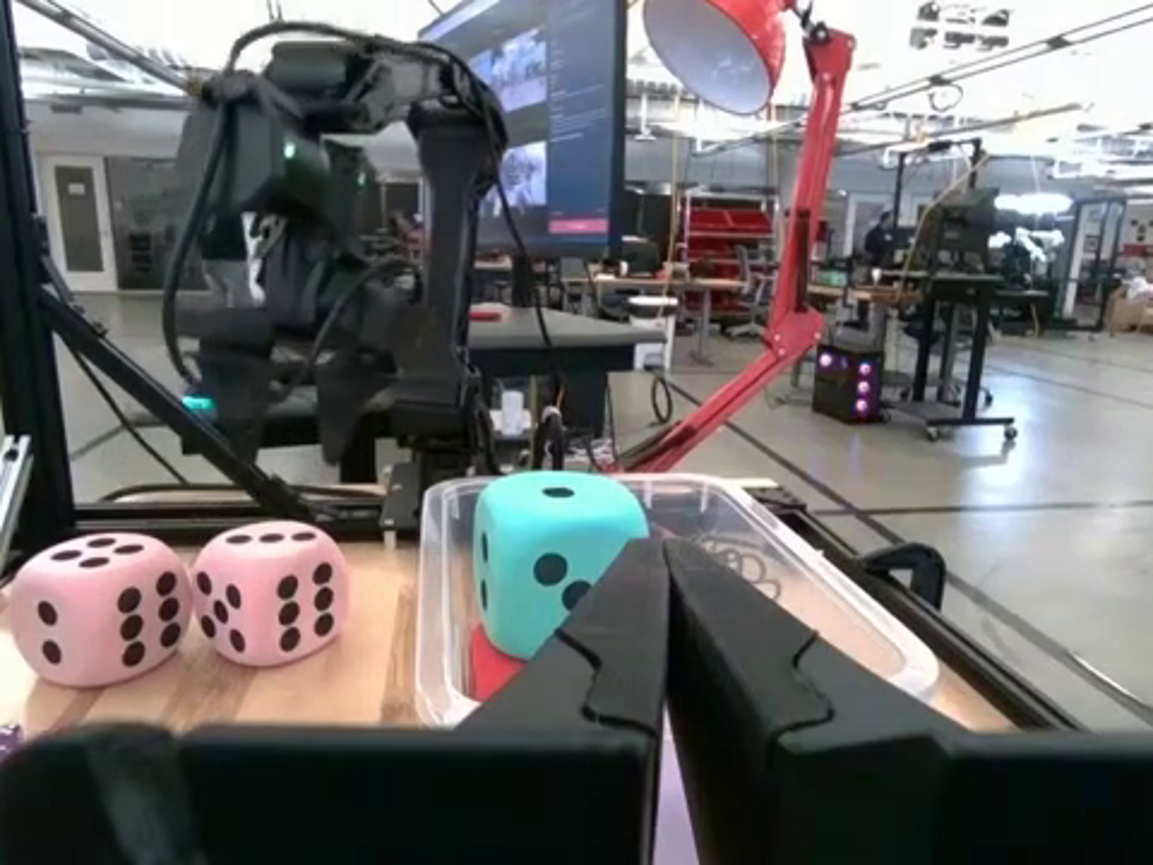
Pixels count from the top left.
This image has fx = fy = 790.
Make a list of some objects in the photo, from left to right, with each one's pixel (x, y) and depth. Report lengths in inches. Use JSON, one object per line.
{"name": "pink dice", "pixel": [104, 609], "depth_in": 19.2}
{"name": "pink dice", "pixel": [267, 594], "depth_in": 20.2}
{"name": "teal dice", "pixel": [541, 539], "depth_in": 14.9}
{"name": "large monitor", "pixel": [556, 68], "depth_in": 42.1}
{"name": "red desk lamp", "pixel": [731, 54], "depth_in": 23.0}
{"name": "black rolling cart", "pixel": [959, 229], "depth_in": 182.8}

